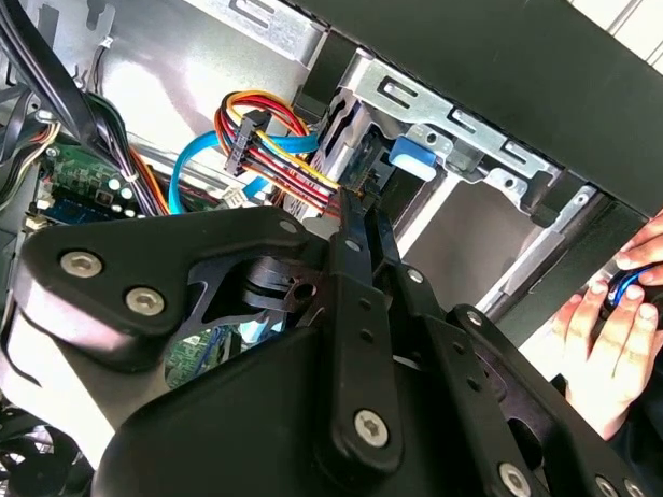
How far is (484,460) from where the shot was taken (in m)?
0.07

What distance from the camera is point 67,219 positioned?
0.918 ft

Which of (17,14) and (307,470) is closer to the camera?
(307,470)

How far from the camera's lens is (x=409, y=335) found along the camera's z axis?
0.10 metres

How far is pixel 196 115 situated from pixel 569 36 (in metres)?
0.24

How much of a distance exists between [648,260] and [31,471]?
50.7cm

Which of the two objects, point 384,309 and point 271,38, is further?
point 271,38

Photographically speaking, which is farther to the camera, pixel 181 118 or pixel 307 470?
pixel 181 118

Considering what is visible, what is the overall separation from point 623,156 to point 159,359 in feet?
0.49

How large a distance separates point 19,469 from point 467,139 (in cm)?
38.2

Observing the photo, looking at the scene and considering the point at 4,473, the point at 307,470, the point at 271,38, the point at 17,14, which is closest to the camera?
the point at 307,470

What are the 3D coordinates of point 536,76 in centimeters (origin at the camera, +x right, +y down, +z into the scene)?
(6.0, -5.0, 12.3)

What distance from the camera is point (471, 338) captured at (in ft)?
0.36

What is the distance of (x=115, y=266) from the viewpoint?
74 mm

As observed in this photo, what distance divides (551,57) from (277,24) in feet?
0.26

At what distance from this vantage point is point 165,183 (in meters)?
0.29

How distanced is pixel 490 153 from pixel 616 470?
3.71 inches

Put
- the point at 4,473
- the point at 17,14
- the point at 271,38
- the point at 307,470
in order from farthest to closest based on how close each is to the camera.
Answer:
the point at 4,473
the point at 17,14
the point at 271,38
the point at 307,470

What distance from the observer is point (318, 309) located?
3.83 inches

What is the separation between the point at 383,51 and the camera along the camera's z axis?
0.12m

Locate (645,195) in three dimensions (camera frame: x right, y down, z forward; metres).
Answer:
(0.108, -0.018, 0.146)

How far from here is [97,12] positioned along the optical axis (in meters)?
0.20

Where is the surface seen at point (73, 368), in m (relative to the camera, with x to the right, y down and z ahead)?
(-0.040, 0.019, 0.065)
